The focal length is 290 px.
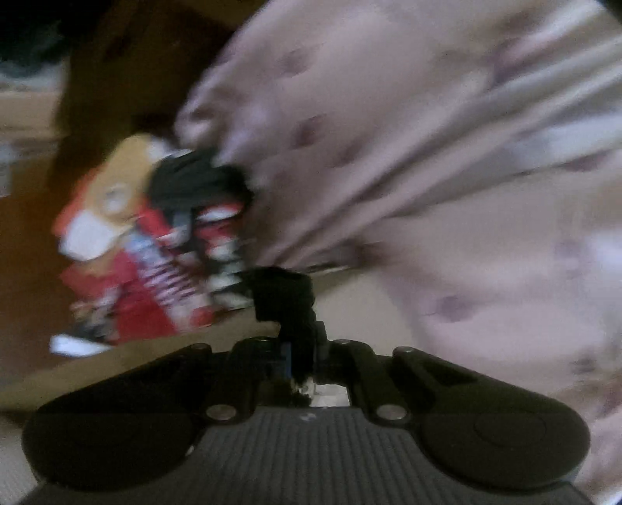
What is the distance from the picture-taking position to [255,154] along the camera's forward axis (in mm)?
601

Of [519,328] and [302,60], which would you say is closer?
[519,328]

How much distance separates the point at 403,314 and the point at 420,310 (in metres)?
0.034

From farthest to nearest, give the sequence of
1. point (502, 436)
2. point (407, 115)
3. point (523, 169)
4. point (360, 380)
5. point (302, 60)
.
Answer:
point (302, 60), point (407, 115), point (523, 169), point (360, 380), point (502, 436)

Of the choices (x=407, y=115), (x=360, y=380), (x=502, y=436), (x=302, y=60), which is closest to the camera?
(x=502, y=436)

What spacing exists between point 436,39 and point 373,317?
469 millimetres

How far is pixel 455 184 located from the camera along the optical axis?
0.364m

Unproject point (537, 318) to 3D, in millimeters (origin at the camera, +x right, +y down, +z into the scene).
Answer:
(406, 107, 379)

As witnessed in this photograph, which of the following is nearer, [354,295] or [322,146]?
[354,295]

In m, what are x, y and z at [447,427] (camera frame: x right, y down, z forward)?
(0.031, 0.037, 0.050)

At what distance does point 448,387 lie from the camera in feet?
0.215

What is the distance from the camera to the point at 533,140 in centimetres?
28.4

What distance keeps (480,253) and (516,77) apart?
0.930 ft

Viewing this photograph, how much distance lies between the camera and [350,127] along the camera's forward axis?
45.4 centimetres

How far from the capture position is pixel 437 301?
1.553ft

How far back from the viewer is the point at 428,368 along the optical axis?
0.252ft

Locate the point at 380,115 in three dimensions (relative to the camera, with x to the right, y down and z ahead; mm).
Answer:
(119, -226, 414)

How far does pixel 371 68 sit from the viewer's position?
1.379ft

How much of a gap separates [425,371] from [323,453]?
42 mm

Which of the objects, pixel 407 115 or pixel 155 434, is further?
pixel 407 115

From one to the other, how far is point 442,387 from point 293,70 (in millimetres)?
579

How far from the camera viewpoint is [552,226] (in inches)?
12.65

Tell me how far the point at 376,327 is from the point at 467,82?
0.377 metres
